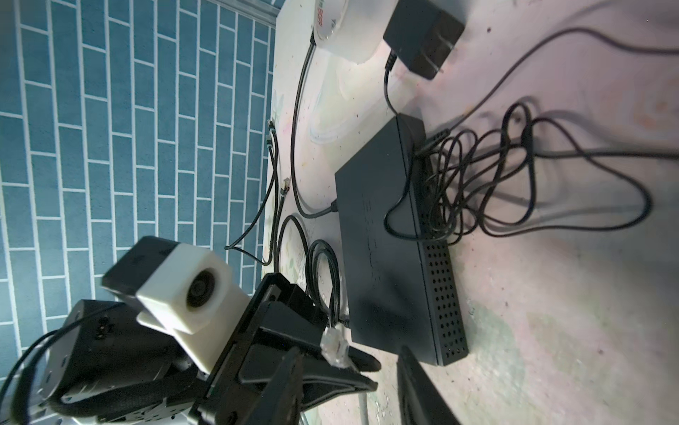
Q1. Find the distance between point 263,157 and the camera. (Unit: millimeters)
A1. 698 mm

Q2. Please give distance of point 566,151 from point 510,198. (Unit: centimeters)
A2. 3.0 cm

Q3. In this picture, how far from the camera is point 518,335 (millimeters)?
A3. 127 mm

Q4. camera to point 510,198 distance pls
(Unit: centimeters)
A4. 13.1 cm

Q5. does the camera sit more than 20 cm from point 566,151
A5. No

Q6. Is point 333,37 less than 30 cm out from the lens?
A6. Yes

